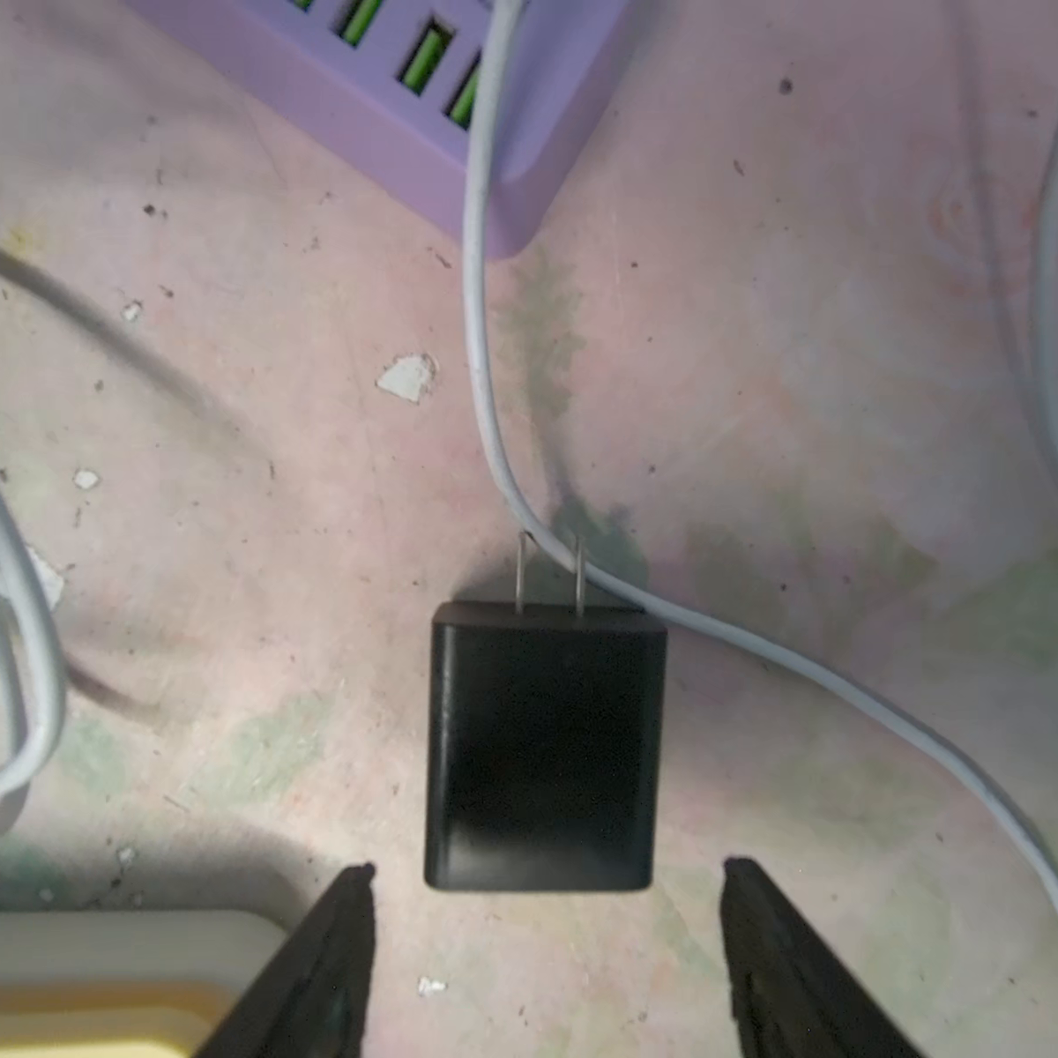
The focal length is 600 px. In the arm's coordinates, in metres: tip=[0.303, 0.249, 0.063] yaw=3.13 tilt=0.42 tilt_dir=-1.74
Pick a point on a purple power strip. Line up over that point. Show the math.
Purple power strip: pixel (276, 46)
Spot straight below the gripper: (529, 816)
Offset right in the picture ≈ -0.046 m
Offset up in the picture ≈ 0.132 m
Picture right, in the arm's axes = (cos(yaw), sin(yaw)) = (cos(3.13), sin(3.13)) = (-1.000, 0.012)
Picture up, in the arm's axes = (-sin(yaw), cos(yaw)) = (-0.012, -1.000)
Move = offset right × picture right + offset up × picture up = -0.046 × (-1.000, 0.012) + 0.132 × (-0.012, -1.000) = (0.044, -0.133) m
New position = tip + move = (0.303, 0.249) + (0.044, -0.133) = (0.347, 0.116) m
Length of the move = √(0.044² + (-0.133)²) = 0.140 m
Lined up before the move (within 0.02 m)? 0.140 ≥ 0.02, so no
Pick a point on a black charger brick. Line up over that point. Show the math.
Black charger brick: pixel (547, 681)
Spot straight below the gripper: (529, 816)
Offset right in the picture ≈ 0.004 m
Offset up in the picture ≈ 0.026 m
Picture right, in the arm's axes = (cos(yaw), sin(yaw)) = (cos(3.13), sin(3.13)) = (-1.000, 0.012)
Picture up, in the arm's axes = (-sin(yaw), cos(yaw)) = (-0.012, -1.000)
Move = offset right × picture right + offset up × picture up = 0.004 × (-1.000, 0.012) + 0.026 × (-0.012, -1.000) = (-0.004, -0.026) m
New position = tip + move = (0.303, 0.249) + (-0.004, -0.026) = (0.299, 0.223) m
Length of the move = √((-0.004)² + (-0.026)²) = 0.026 m
Lined up before the move (within 0.02 m)? 0.026 ≥ 0.02, so no
